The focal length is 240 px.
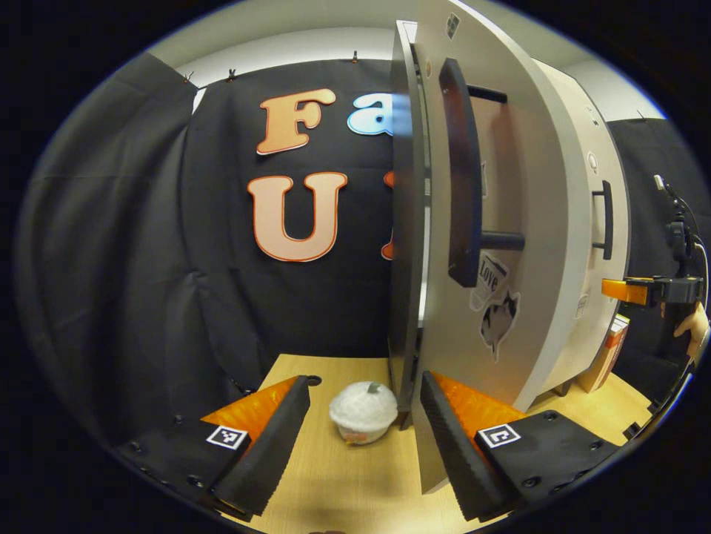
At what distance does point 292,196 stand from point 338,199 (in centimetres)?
14.6

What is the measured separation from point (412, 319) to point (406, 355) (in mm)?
78

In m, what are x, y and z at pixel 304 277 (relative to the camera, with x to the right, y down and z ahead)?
(-0.158, 0.038, 0.724)

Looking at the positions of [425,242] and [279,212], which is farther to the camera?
[279,212]

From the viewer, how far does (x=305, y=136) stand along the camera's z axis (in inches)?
25.38

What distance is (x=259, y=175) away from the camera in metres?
0.669

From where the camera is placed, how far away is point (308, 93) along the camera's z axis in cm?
63.6

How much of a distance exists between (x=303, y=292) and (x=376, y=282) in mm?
234

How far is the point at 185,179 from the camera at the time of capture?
0.597 metres

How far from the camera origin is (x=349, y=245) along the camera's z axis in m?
0.697

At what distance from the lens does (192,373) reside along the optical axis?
0.601 metres

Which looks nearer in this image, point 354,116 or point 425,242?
point 425,242

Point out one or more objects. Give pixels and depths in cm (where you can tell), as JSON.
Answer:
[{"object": "small white cup", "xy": [362, 411], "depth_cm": 35.0}, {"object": "wooden table", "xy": [335, 490]}]

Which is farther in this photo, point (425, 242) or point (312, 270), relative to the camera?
point (312, 270)

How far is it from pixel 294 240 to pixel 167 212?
0.453 metres

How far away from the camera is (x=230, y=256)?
0.725 meters

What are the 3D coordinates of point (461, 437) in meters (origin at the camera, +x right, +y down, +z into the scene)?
(0.041, 0.077, 0.064)

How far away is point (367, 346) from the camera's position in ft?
2.543
